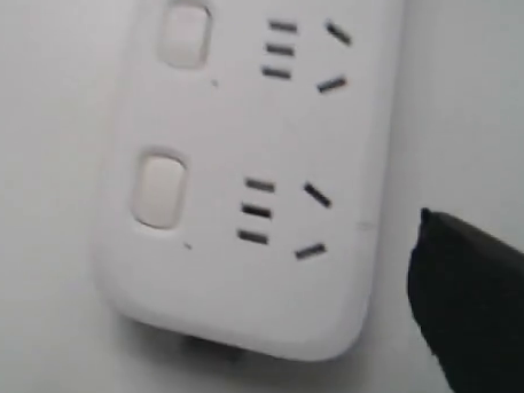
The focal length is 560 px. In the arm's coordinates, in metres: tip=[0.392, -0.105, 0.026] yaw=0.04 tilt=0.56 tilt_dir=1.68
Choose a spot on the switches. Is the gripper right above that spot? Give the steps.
Switches: pixel (158, 189)
Going straight down, the gripper lands at: (196, 271)
Error right in the picture ≈ -0.010 m
Error up in the picture ≈ 0.020 m
Picture right, in the arm's axes = (cos(yaw), sin(yaw)) = (cos(0.04), sin(0.04)) = (0.999, 0.040)
Picture up, in the arm's axes = (-sin(yaw), cos(yaw)) = (-0.040, 0.999)
Move = error right × picture right + error up × picture up = -0.010 × (0.999, 0.040) + 0.020 × (-0.040, 0.999) = (-0.011, 0.020) m
Target = tip + move = (0.392, -0.105) + (-0.011, 0.020) = (0.381, -0.085) m
Length of the move = √((-0.011)² + 0.020²) = 0.023 m
Lined up (within 0.02 m)? 0.023 ≥ 0.02, so no
